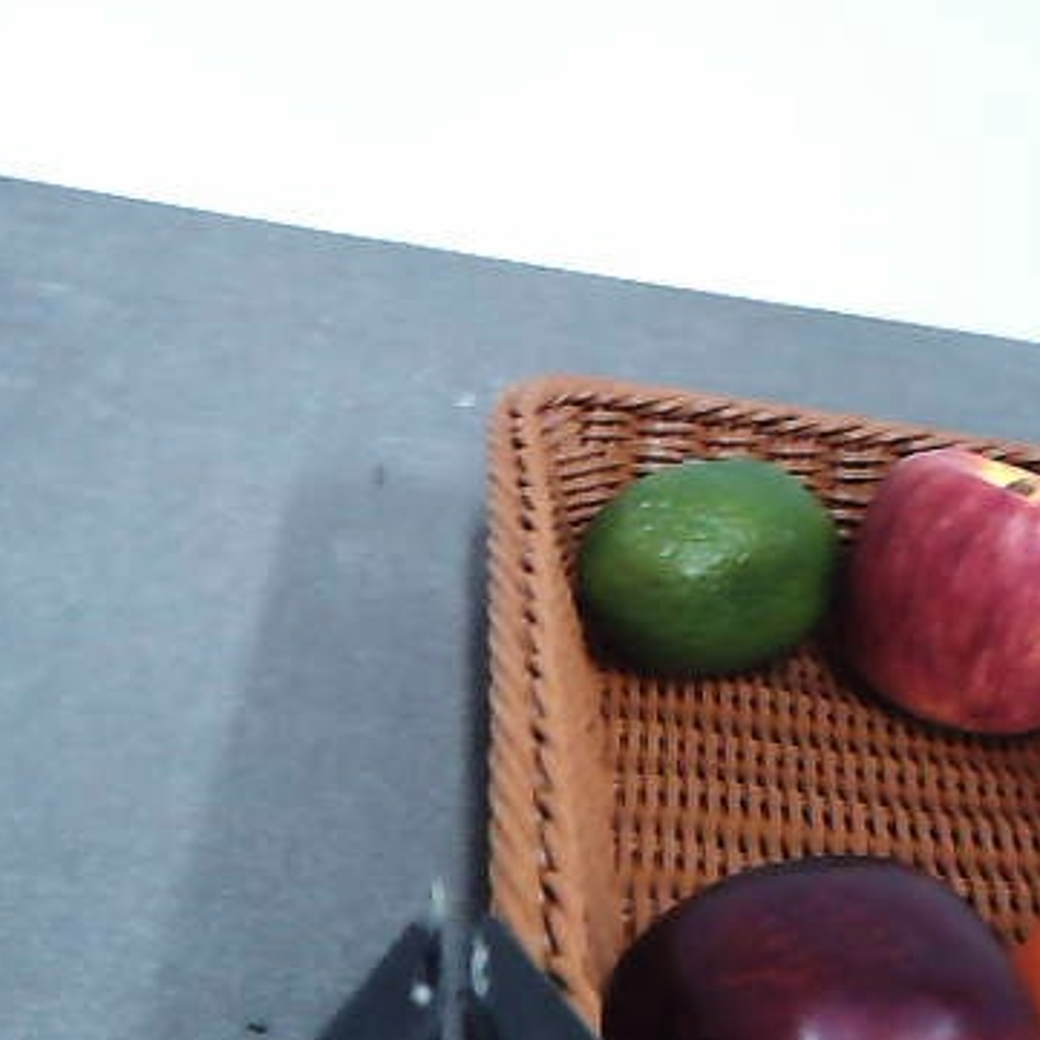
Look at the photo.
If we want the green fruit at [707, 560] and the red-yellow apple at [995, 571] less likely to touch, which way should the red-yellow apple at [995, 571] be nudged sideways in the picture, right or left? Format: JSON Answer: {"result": "right"}
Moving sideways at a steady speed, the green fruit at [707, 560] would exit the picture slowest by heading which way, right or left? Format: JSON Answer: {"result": "left"}
